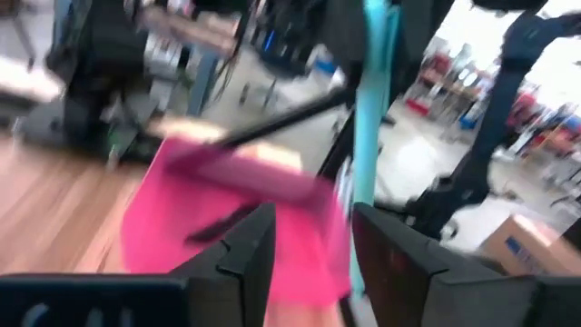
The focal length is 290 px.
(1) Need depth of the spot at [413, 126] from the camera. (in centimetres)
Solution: 467.9 cm
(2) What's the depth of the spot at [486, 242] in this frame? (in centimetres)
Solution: 243.0 cm
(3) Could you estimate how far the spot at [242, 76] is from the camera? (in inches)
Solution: 138.2 in
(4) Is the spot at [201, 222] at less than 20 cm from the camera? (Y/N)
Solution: N
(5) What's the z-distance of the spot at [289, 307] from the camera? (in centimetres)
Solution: 32.9 cm
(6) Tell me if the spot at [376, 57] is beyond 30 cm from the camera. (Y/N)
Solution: N
